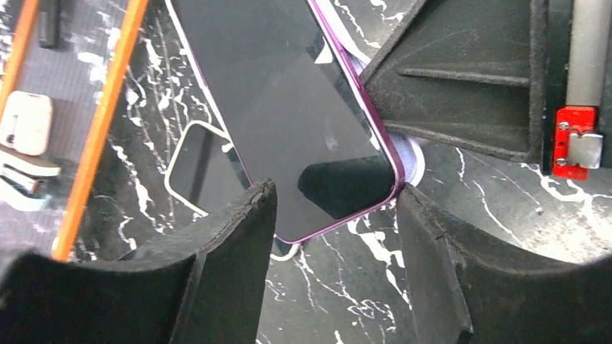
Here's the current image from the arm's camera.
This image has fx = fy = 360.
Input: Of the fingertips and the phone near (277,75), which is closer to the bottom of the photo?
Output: the fingertips
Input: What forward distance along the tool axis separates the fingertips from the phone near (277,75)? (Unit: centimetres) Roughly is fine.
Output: 4 cm
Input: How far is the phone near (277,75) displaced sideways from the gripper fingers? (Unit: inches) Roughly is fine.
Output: 1 in to the left
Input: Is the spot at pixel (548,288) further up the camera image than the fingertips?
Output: no
